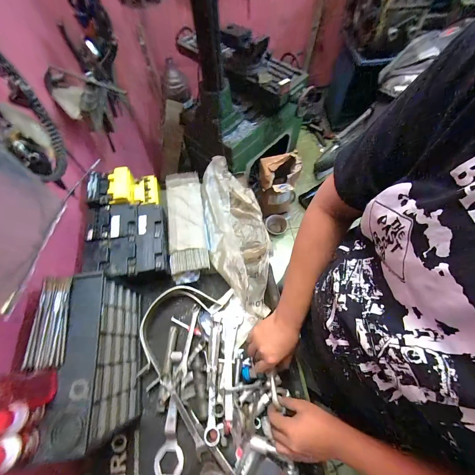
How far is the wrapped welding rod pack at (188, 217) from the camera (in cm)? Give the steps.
Edge pixels: (179, 173), (190, 271)
True size parallel to the image plane ≈ 29.9 cm
Size in pixels = sqrt((190 - 179)^2 + (271 - 173)^2) = 99 px
Focal length ≈ 230 px
Depth = focal length * true size / size in pixels = 230 * 29.9 / 99 = 69.5 cm
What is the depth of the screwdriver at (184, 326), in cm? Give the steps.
Edge pixels: (171, 317), (201, 333)
True size parallel to the image plane ≈ 9.2 cm
Size in pixels = sqrt((201 - 171)^2 + (333 - 317)^2) = 34 px
Depth = focal length * true size / size in pixels = 230 * 9.2 / 34 = 62.2 cm
